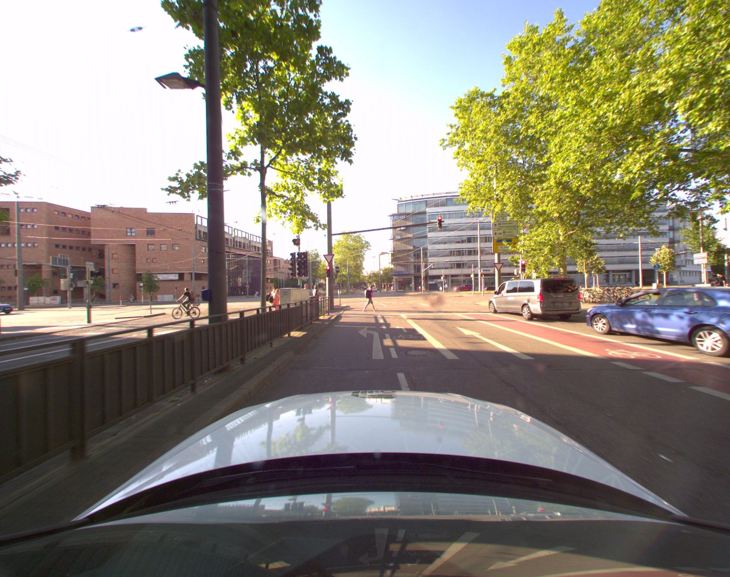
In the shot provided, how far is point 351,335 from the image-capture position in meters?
8.64

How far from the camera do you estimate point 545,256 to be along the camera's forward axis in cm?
2307

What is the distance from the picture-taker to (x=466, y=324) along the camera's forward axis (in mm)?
11182

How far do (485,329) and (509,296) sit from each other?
508 centimetres

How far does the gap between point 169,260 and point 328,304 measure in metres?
65.4

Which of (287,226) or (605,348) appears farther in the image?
(287,226)

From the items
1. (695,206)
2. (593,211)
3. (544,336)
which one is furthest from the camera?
(593,211)

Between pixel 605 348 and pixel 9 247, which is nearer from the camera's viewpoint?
pixel 605 348

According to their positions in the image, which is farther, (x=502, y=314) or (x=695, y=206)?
(x=695, y=206)

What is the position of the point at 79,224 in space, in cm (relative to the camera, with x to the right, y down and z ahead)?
(-6690, -1426, 6289)

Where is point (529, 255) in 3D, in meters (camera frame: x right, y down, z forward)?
(12.97, -2.55, 22.17)

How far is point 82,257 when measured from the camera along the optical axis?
63313mm

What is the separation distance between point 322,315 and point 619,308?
1180 centimetres

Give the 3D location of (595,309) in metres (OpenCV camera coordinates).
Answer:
(7.23, 0.72, 8.77)

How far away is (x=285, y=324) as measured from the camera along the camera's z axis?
768cm

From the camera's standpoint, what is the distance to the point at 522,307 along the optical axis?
41.6ft

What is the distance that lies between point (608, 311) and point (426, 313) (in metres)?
8.79

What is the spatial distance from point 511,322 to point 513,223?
13688 mm

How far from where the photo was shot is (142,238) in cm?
6222

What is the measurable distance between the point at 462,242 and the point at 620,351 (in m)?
69.1

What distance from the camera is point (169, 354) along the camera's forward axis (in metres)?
3.34

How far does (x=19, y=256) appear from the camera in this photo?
56.3m

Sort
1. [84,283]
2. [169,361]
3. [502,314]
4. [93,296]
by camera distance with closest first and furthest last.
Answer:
1. [169,361]
2. [502,314]
3. [84,283]
4. [93,296]
